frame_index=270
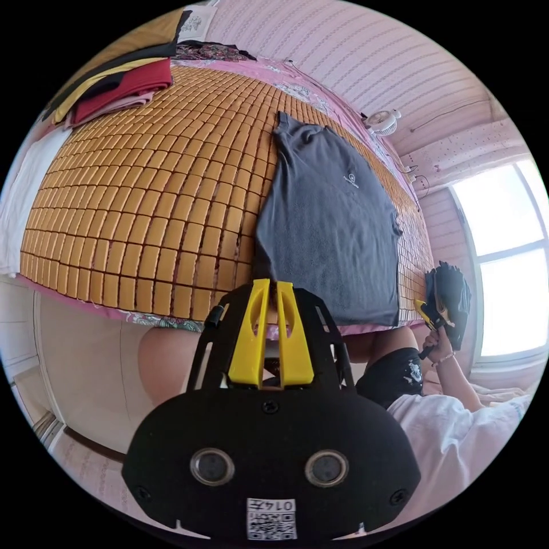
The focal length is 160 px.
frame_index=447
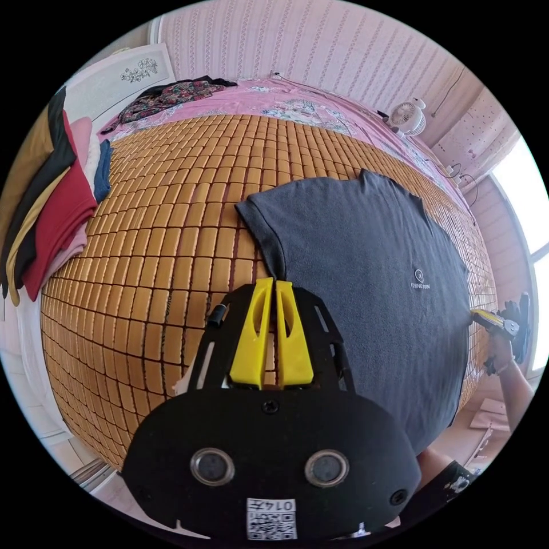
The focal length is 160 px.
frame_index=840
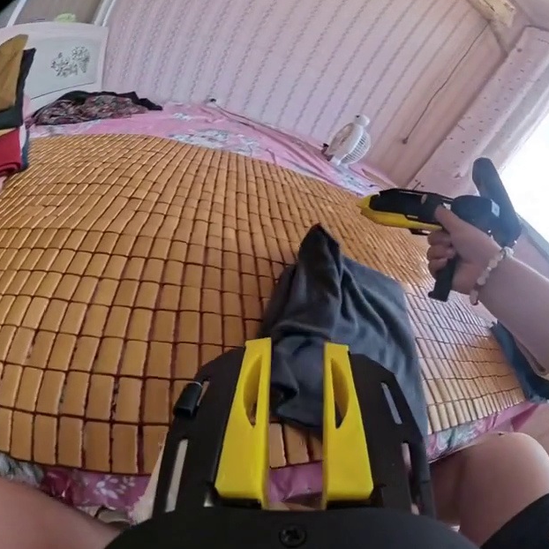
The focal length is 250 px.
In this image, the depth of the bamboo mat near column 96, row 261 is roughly 11.7 inches.
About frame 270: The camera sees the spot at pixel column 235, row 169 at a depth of 9.7 inches.
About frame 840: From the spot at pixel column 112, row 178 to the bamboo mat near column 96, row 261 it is 11.1 inches.
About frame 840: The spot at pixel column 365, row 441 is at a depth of 2.4 inches.
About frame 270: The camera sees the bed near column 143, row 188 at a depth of 6.9 inches.
